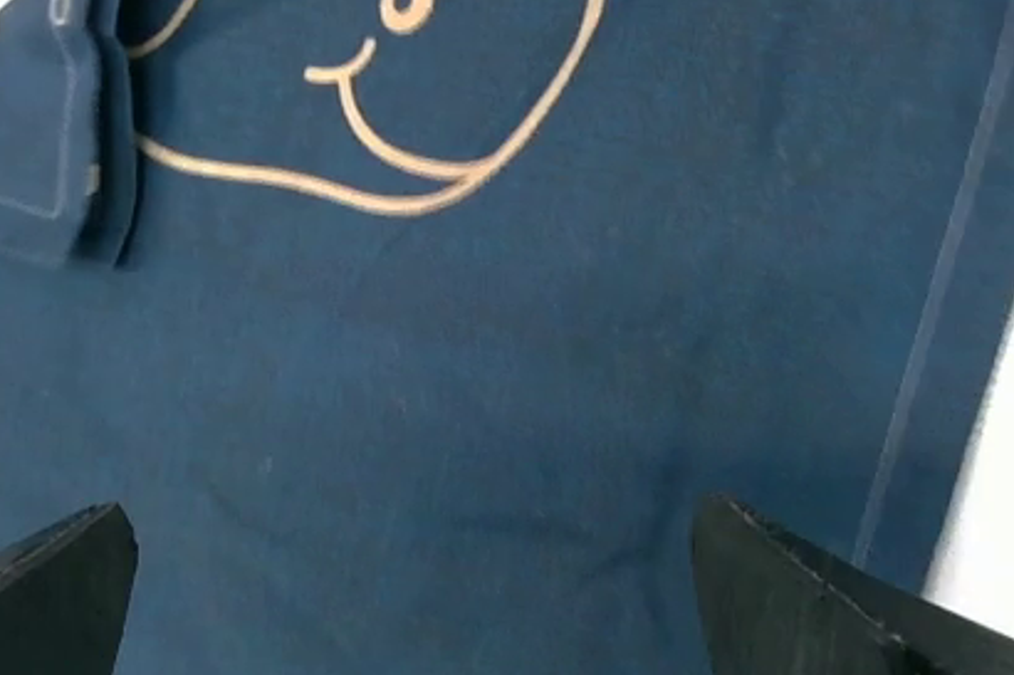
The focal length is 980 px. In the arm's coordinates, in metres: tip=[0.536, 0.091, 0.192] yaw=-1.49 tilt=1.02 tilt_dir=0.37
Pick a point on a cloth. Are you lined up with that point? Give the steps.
Cloth: at (557, 186)
Spot straight below the gripper: (643, 494)
Error right in the image ~ -0.023 m
Error up in the image ~ 0.092 m
Image right, in the arm's axes = (cos(yaw), sin(yaw)) = (cos(-1.49), sin(-1.49)) = (0.081, -0.997)
Image up, in the arm's axes = (-sin(yaw), cos(yaw)) = (0.997, 0.081)
Move = error right * image right + error up * image up = -0.023 * (0.081, -0.997) + 0.092 * (0.997, 0.081) = (0.090, 0.030) m
Goal = tip + move = (0.536, 0.091) + (0.090, 0.030) = (0.626, 0.121) m
Length of the move = sqrt(0.090**2 + 0.030**2) = 0.095 m
Lined up (within 0.02 m)? 0.095 >= 0.02, so no
